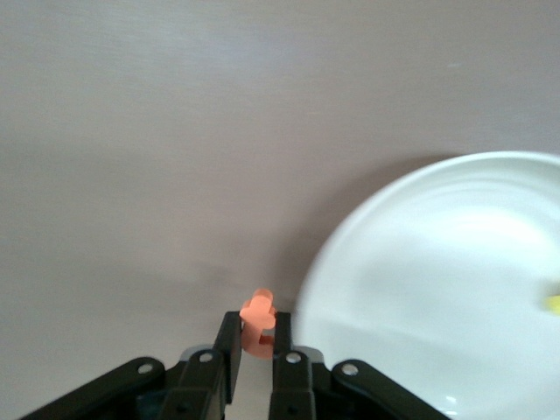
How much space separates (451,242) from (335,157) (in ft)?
0.261

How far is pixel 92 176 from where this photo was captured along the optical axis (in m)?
0.192

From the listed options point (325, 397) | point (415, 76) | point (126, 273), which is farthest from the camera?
point (126, 273)

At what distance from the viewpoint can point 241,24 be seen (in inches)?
6.96

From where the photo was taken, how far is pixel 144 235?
197 mm

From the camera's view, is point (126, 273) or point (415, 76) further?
point (126, 273)

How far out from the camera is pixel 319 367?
0.402 feet

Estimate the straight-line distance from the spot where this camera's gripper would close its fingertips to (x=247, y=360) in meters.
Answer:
0.055

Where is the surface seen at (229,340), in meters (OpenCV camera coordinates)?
(-0.021, 0.051, 0.133)

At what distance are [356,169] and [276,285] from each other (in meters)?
0.081

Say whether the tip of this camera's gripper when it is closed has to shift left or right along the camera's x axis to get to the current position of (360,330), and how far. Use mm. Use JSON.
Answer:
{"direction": "right", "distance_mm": 56}

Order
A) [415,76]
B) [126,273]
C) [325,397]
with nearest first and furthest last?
[325,397] → [415,76] → [126,273]

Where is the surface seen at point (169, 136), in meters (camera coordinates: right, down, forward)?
(-0.062, -0.042, 0.187)

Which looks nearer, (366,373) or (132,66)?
(366,373)

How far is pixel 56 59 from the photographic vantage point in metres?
0.182

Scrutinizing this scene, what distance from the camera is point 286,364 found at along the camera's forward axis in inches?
4.50

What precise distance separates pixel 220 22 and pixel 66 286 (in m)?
0.177

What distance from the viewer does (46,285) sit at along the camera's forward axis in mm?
203

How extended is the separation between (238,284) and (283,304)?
2.9 centimetres

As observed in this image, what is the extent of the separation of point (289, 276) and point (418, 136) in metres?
0.107

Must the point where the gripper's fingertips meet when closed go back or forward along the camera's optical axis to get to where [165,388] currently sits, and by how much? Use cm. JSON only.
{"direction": "back", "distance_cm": 5.5}

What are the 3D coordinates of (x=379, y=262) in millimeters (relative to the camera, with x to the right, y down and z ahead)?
(54, 29, 187)

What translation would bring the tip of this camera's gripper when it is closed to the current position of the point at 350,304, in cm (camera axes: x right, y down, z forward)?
(4.9, -0.7, 2.8)

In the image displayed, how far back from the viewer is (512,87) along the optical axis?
0.583ft

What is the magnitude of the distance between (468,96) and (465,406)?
18.1 cm

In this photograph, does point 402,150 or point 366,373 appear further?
point 402,150

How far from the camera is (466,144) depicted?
183 millimetres
